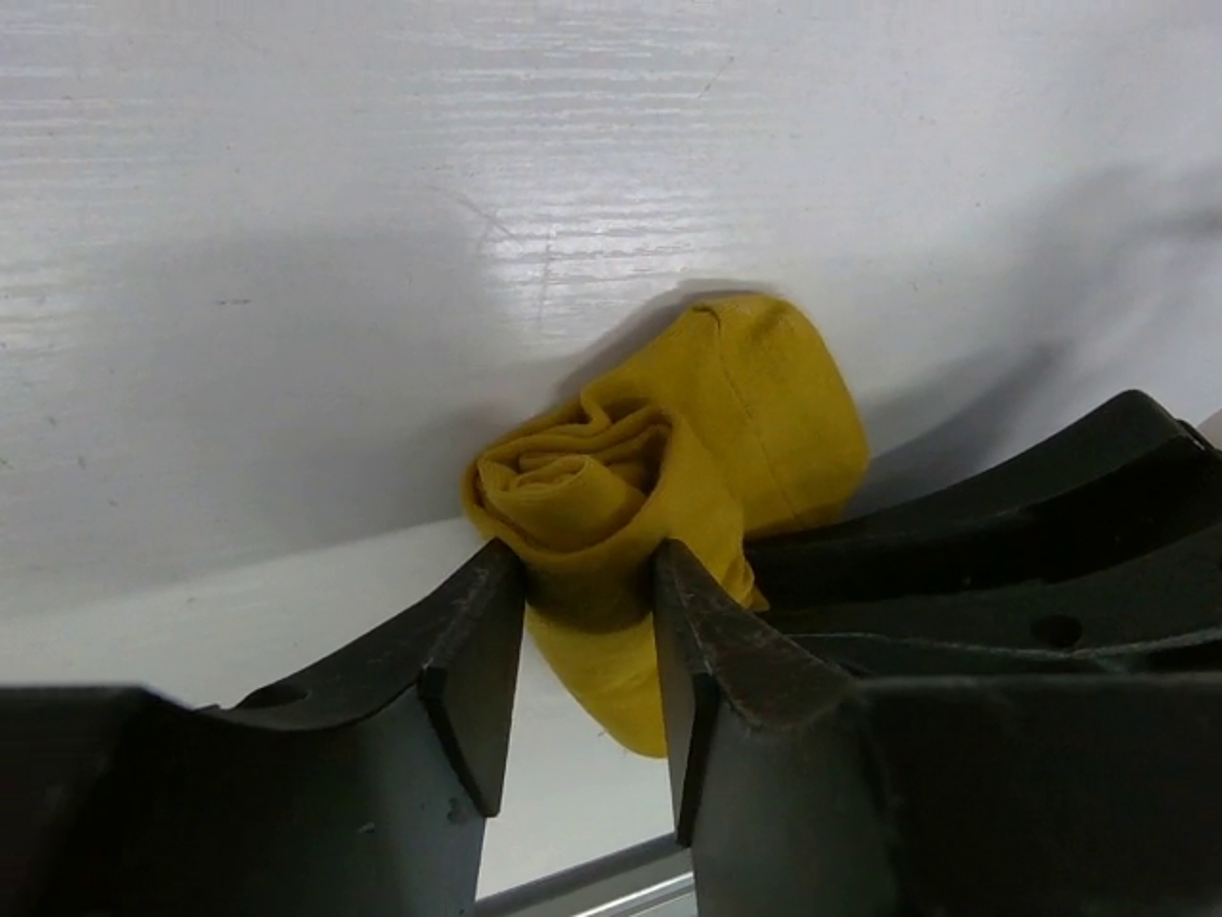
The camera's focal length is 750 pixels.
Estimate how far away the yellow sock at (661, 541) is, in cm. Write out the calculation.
Physical size ≈ 9.0 cm
Edges: (530, 632), (854, 409)
Size in the image = √((854 − 530)² + (632 − 409)²) = 393 px
Distance from the camera = focal length × physical size ÷ size in the image = 750 × 9.0 ÷ 393 = 17.2 cm
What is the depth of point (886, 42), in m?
0.138
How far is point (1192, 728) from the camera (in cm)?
3.3
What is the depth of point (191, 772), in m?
0.043
